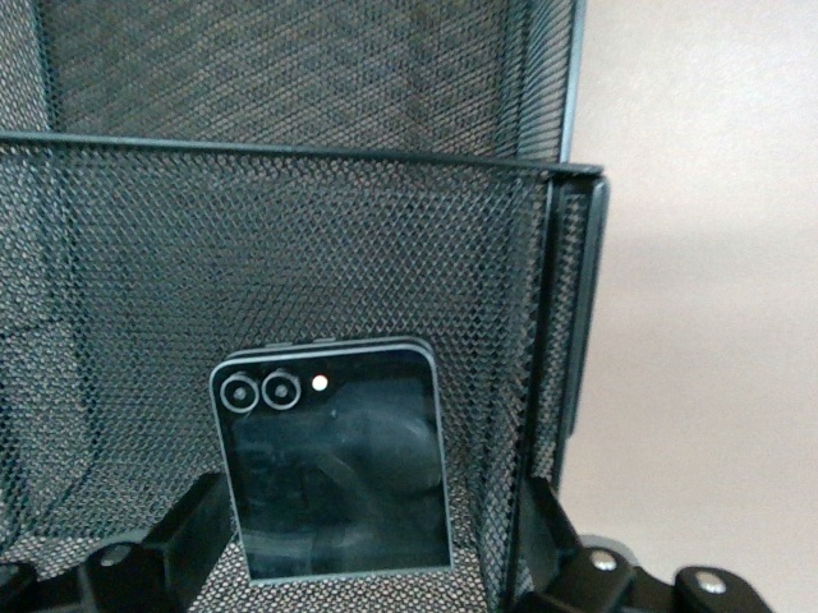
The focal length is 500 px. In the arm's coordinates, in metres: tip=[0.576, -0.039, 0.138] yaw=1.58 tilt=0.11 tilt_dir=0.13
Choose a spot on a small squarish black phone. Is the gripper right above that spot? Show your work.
Small squarish black phone: pixel (334, 460)
Going straight down, the gripper lands at: (379, 487)
Gap right in the picture ≈ -0.015 m
Gap up in the picture ≈ 0.010 m
Picture right, in the arm's axes = (cos(yaw), sin(yaw)) = (cos(1.58), sin(1.58)) = (-0.009, 1.000)
Picture up, in the arm's axes = (-sin(yaw), cos(yaw)) = (-1.000, -0.009)
Move = gap right × picture right + gap up × picture up = -0.015 × (-0.009, 1.000) + 0.010 × (-1.000, -0.009) = (-0.010, -0.015) m
New position = tip + move = (0.576, -0.039) + (-0.010, -0.015) = (0.566, -0.054) m
Distance to move = √((-0.010)² + (-0.015)²) = 0.018 m
Lined up (within 0.02 m)? 0.018 < 0.02, so yes
